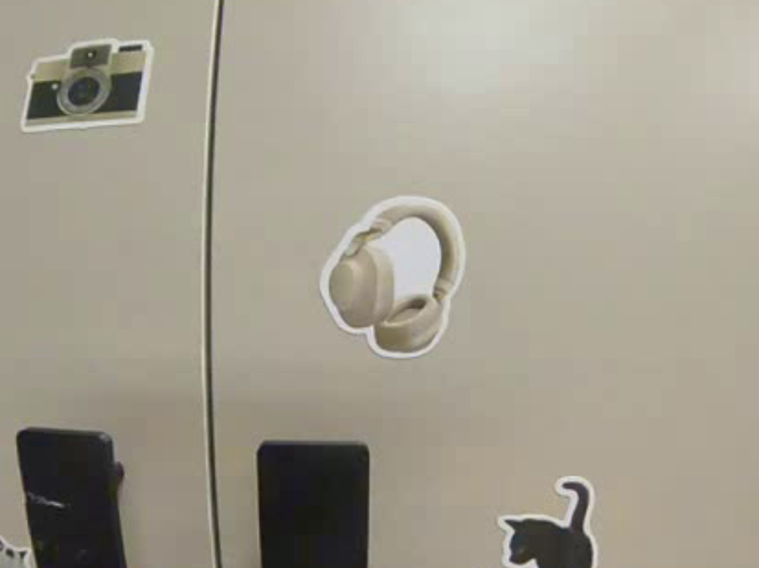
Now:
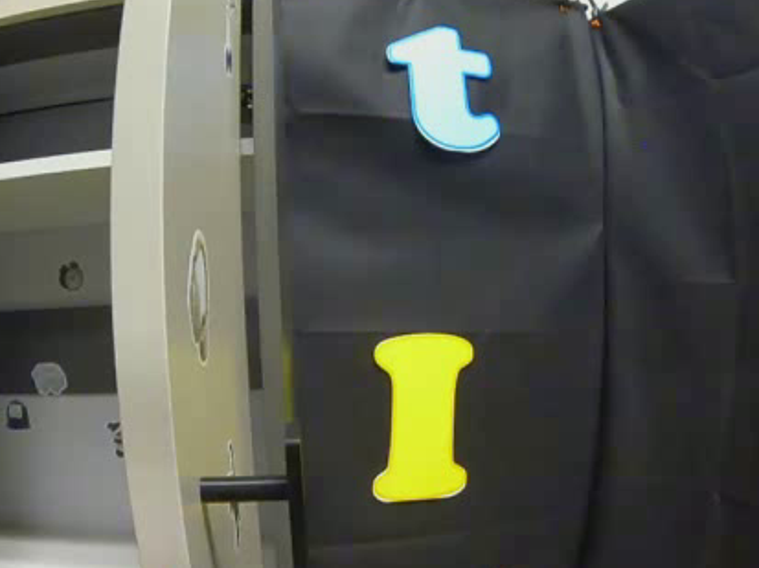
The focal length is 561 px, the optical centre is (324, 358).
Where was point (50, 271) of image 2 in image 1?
hidden
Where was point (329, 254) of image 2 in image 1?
hidden
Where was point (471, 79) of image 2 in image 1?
hidden
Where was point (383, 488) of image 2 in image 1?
hidden
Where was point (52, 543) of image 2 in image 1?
hidden
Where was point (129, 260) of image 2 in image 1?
moved
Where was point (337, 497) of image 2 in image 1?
hidden
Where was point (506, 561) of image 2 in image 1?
out of view
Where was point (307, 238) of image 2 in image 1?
hidden
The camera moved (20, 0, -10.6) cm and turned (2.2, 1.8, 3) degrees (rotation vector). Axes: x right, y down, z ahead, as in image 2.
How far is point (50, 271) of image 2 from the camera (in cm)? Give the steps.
Match in image 1: hidden, so can't triangulate
Depth by eye ≈ 58.2 cm
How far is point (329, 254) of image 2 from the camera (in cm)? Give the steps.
Match in image 1: hidden, so can't triangulate
Depth by eye ≈ 66.8 cm
